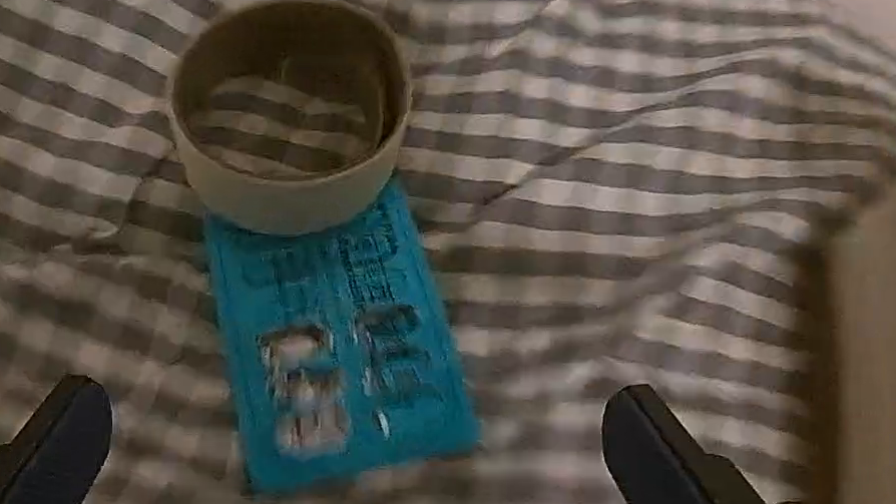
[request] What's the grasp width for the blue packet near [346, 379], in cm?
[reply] 6.7 centimetres wide.
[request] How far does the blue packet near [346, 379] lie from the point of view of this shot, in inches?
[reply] Estimated at 6.8 inches.
